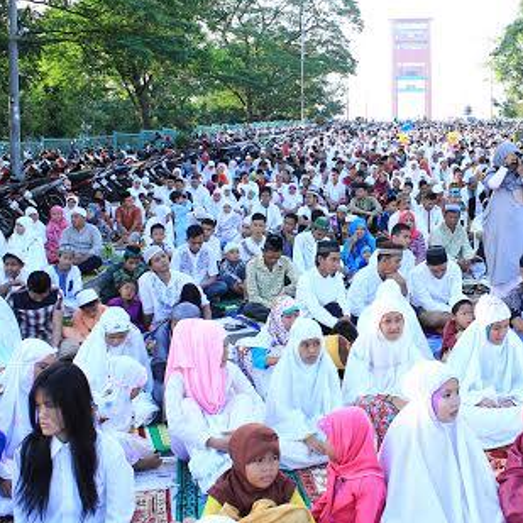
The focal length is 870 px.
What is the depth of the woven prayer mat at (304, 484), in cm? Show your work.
Edges: (312, 466), (312, 509)
Actual size ≈ 19.8 cm
Size in the image = 509 - 466 = 43 px
Depth = focal length * actual size / size in the image = 870 * 19.8 / 43 = 400.6 cm
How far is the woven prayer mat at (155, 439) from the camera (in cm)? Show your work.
Edges: (152, 423), (166, 455)
Actual size ≈ 18.2 cm
Size in the image = sqrt((166 - 152)^2 + (455 - 423)^2) = 35 px
Depth = focal length * actual size / size in the image = 870 * 18.2 / 35 = 452.4 cm
